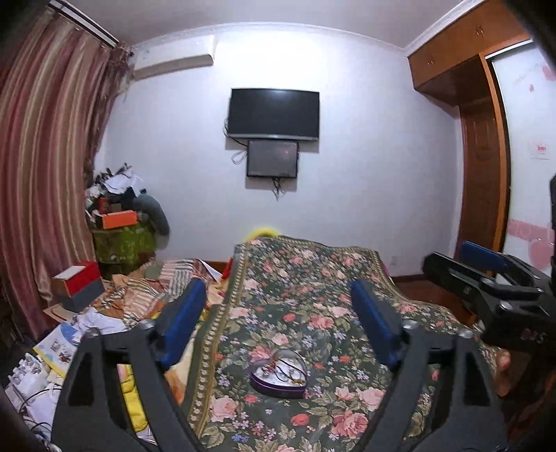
Of the two, the spot at column 223, row 319 and the spot at column 314, row 80, the one nearest the camera is the spot at column 223, row 319.
The estimated depth of the spot at column 359, row 191 from the camera is 1.74 m.
From the viewpoint of this photo, the spot at column 363, row 65 is 1.51 m away.
Straight-line distance, the spot at column 201, row 127 to the spot at column 392, row 65: 2.00 m.
